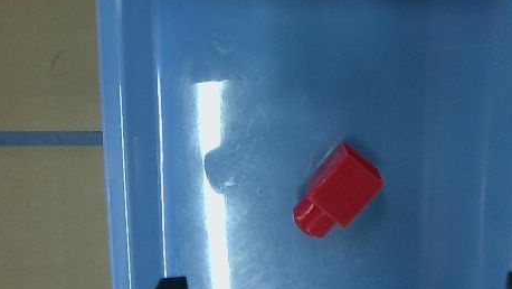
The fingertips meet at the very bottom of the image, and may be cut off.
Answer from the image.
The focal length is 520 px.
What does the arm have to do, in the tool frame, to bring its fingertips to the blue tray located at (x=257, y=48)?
left 4.3cm, up 6.9cm, forward 17.6cm

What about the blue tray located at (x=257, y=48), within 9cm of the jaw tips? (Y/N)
N

